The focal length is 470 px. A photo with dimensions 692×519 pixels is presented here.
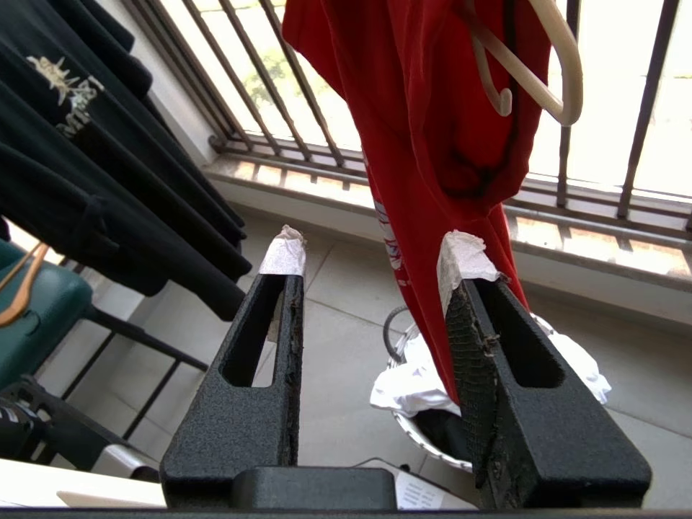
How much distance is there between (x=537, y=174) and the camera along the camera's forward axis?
1.178 meters

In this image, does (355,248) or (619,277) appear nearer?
(619,277)

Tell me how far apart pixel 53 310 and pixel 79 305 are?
61mm

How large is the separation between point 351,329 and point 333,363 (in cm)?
12.7

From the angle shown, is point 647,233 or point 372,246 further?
point 372,246

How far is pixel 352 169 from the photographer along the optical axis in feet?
4.878

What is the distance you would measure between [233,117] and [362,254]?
2.235 ft

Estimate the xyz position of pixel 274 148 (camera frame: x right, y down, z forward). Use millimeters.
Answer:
(-255, -393, 1637)

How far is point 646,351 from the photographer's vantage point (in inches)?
46.17

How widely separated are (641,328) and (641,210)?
337 millimetres

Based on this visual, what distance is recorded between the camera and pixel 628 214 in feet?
3.484

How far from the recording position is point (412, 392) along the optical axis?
3.224 ft

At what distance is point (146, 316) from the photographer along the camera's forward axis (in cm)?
196.1

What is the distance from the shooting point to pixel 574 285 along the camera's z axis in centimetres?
121.2

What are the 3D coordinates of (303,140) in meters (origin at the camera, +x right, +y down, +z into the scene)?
(-0.141, -0.395, 1.540)

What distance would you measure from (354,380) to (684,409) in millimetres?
847

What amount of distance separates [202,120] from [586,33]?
1351mm

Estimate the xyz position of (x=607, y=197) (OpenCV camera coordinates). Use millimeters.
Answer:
(610, -144, 1093)

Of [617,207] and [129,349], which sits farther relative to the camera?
[129,349]

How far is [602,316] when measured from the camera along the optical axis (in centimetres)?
125.5

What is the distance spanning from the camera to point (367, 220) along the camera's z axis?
147.4 centimetres
